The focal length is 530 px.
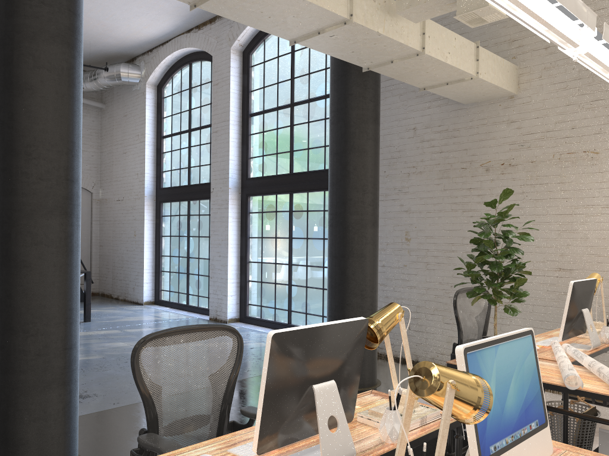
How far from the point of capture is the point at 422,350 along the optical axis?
6243 millimetres

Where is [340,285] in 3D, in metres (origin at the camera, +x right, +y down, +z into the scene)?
(0.36, 0.49, 5.28)

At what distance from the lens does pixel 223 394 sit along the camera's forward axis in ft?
8.45

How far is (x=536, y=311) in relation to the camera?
5.29 metres

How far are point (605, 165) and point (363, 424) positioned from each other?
12.9 feet

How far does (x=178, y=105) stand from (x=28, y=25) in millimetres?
7965

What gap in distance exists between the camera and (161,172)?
1128 cm

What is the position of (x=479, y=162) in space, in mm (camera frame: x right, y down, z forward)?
(1903, -805, 5749)

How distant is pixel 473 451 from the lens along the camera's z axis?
1.45 metres

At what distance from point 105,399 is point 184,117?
23.3 feet

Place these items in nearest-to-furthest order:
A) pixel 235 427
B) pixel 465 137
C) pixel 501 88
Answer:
pixel 235 427
pixel 501 88
pixel 465 137

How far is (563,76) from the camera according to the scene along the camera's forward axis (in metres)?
5.13

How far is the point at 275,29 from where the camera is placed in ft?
12.4

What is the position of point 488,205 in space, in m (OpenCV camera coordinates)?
(1.12, -0.19, 3.22)

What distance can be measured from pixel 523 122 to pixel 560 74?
548mm

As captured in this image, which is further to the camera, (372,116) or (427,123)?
(427,123)

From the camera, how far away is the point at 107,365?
19.9ft

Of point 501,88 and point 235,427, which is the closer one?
point 235,427

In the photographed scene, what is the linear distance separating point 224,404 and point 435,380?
164 centimetres

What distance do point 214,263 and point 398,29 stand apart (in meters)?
6.18

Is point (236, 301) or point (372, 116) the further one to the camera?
point (236, 301)

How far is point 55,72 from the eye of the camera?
3.18 meters

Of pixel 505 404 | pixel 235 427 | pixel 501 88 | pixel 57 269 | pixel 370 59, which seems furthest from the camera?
pixel 501 88
